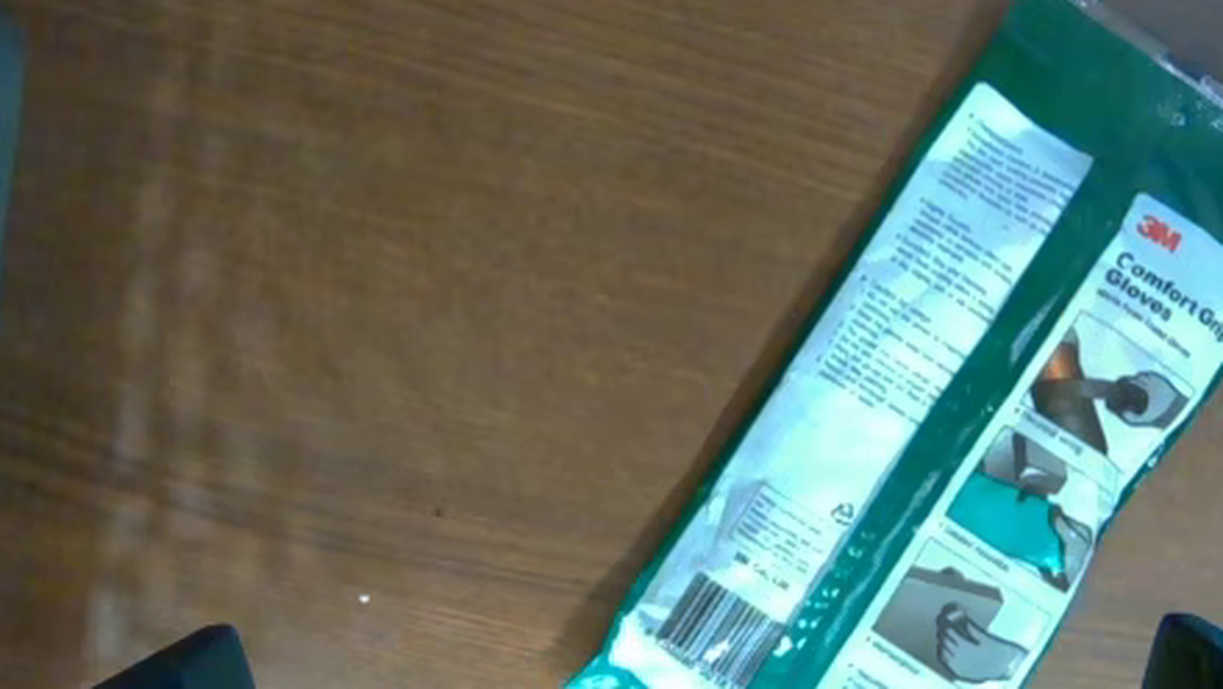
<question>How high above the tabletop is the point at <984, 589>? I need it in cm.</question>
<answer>1.9</answer>
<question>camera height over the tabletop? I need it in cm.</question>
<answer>32.7</answer>
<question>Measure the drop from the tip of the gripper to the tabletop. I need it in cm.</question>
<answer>23.3</answer>
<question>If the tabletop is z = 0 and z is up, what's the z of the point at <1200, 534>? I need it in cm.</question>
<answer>0.0</answer>
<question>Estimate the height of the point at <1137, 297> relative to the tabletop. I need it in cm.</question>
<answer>1.5</answer>
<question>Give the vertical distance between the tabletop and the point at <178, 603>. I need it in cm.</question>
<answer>0.0</answer>
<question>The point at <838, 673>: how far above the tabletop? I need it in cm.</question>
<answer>1.7</answer>
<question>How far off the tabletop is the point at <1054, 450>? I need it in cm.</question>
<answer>1.7</answer>
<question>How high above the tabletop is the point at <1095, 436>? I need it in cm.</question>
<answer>1.8</answer>
